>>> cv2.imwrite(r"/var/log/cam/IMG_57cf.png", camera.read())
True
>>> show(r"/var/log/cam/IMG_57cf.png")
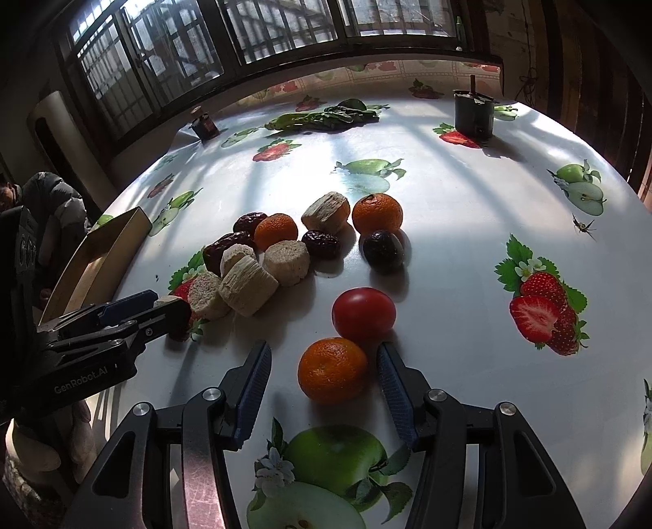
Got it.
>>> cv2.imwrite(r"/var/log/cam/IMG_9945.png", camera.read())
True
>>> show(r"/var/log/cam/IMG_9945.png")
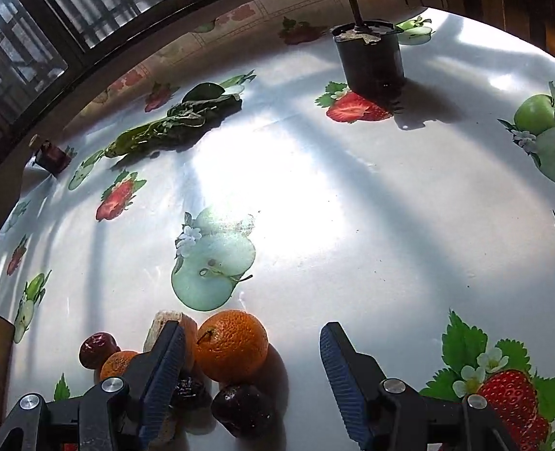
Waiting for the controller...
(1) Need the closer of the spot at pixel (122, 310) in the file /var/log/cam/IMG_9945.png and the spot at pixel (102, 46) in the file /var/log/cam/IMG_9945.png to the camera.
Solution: the spot at pixel (122, 310) in the file /var/log/cam/IMG_9945.png
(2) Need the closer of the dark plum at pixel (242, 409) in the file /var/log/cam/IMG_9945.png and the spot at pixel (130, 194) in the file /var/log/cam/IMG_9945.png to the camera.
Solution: the dark plum at pixel (242, 409) in the file /var/log/cam/IMG_9945.png
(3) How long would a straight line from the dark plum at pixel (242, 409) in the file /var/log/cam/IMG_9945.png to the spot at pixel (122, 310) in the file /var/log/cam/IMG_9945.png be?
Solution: 12.9 centimetres
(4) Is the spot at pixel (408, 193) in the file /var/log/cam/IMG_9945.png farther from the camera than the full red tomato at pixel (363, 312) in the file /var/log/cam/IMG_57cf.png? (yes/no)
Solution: yes
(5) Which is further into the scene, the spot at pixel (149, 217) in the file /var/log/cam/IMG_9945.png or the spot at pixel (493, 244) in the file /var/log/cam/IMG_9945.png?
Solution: the spot at pixel (149, 217) in the file /var/log/cam/IMG_9945.png
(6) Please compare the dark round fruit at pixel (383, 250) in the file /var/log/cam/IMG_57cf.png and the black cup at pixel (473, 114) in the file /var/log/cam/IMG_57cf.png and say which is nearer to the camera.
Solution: the dark round fruit
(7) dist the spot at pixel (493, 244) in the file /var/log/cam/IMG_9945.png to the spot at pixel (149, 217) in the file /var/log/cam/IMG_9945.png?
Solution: 25.4 centimetres
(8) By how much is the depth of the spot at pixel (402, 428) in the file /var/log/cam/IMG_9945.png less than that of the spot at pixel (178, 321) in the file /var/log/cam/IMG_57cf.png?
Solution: 9.8 centimetres
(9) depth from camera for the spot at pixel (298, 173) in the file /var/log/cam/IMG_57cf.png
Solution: 26.0 centimetres
